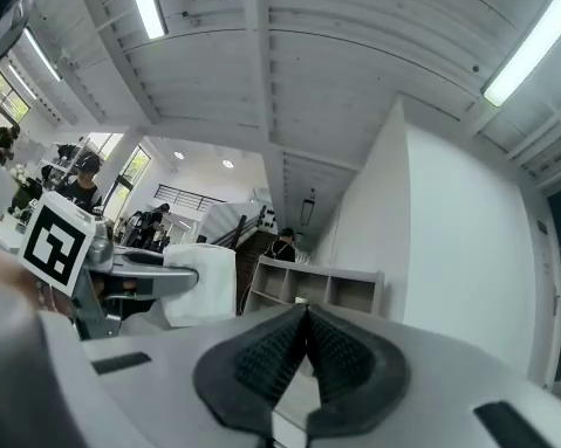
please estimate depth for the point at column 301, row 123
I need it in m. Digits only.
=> 1.87
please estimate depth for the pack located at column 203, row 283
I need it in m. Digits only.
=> 0.22
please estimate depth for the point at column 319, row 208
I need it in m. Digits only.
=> 3.73
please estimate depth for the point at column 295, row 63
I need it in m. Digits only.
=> 1.24
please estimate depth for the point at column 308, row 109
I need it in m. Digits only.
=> 1.66
